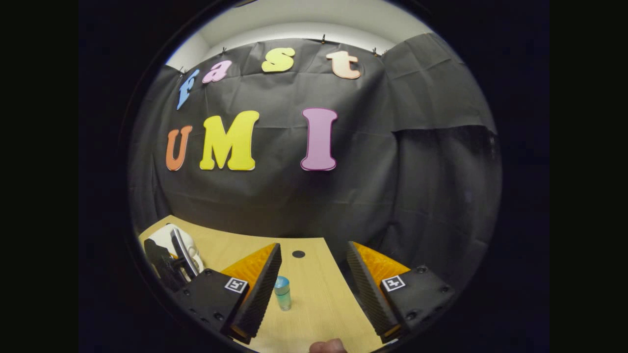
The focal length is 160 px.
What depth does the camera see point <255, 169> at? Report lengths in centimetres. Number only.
73.2
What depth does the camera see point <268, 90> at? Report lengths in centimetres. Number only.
66.5
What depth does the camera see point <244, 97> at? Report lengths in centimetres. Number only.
65.5
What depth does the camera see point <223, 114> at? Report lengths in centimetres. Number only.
65.6
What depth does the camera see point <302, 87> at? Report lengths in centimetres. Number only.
68.0
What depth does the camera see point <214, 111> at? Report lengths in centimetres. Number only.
63.8
